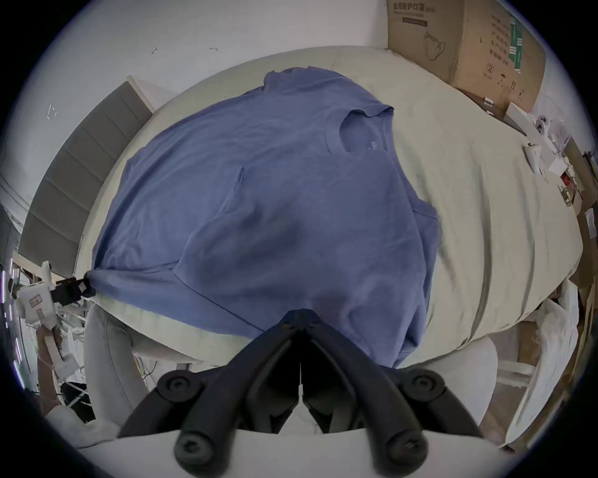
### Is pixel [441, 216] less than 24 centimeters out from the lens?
yes

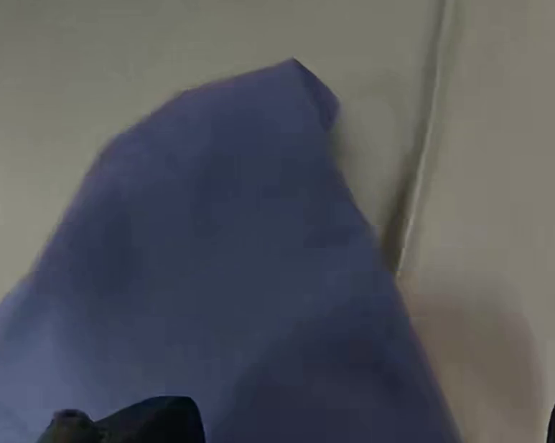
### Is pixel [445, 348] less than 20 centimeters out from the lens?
yes

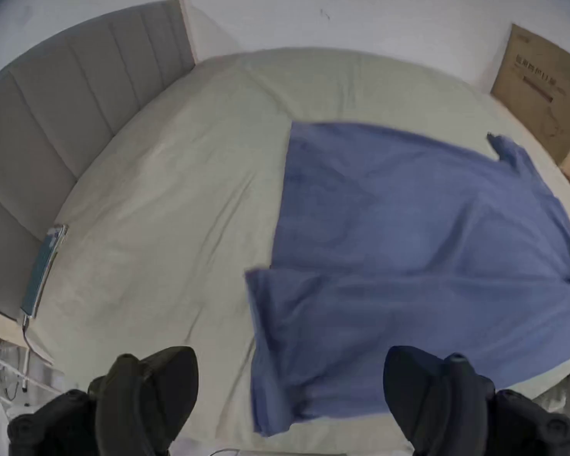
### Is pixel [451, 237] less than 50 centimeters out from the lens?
yes

